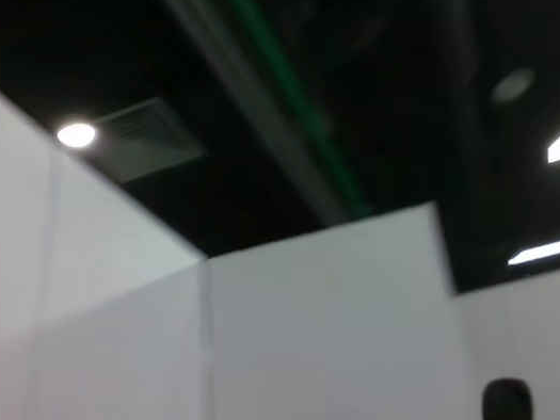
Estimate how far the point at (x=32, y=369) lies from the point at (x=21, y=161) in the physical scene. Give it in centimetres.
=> 20.9 cm
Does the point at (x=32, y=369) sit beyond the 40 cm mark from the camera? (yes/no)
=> yes
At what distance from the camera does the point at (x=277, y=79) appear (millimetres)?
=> 2734 mm
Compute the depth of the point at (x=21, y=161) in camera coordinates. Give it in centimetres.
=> 66.2 cm
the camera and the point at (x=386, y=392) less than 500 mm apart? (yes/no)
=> no
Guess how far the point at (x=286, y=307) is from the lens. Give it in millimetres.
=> 985 mm
